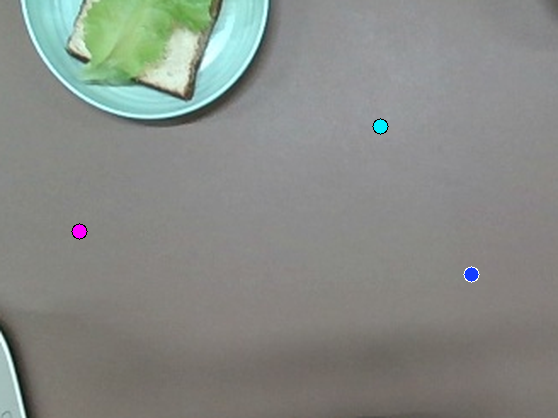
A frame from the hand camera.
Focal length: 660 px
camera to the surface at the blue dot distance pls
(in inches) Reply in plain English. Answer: Around 22.1 inches.
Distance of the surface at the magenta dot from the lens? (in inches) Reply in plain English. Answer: Somewhere near 23.9 inches.
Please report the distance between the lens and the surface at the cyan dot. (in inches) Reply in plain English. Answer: Around 22.4 inches.
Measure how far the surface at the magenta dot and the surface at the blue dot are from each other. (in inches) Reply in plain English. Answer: I get 13.7 inches.
